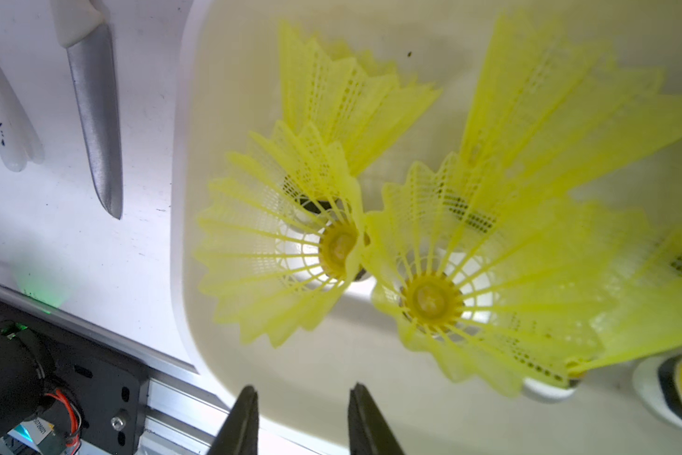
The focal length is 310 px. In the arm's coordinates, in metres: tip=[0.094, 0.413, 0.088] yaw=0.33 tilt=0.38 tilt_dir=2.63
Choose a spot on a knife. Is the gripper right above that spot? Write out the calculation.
Knife: pixel (82, 29)
Going straight down, the gripper lands at: (335, 298)
Gap right in the picture ~ -0.139 m
Gap up in the picture ~ 0.131 m
Picture right, in the arm's axes = (cos(yaw), sin(yaw)) = (cos(0.33), sin(0.33)) = (0.946, 0.324)
Picture up, in the arm's axes = (-sin(yaw), cos(yaw)) = (-0.324, 0.946)
Move = gap right * picture right + gap up * picture up = -0.139 * (0.946, 0.324) + 0.131 * (-0.324, 0.946) = (-0.174, 0.079) m
Target = tip + move = (0.094, 0.413) + (-0.174, 0.079) = (-0.080, 0.492) m
Length of the move = sqrt((-0.174)**2 + 0.079**2) = 0.191 m
Lined up (within 0.02 m)? 0.191 >= 0.02, so no
